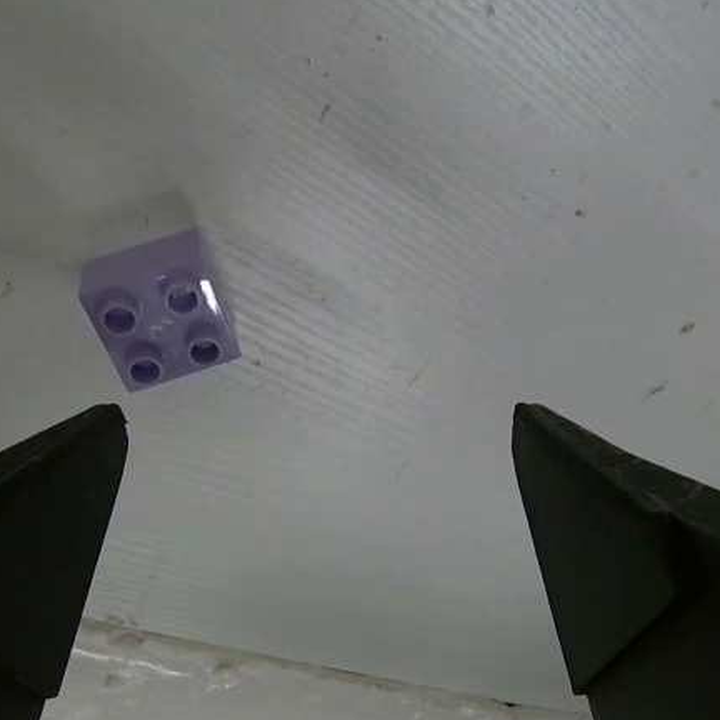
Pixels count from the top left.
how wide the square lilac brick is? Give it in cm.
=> 3.0 cm
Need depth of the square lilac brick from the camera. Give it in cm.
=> 15.8 cm
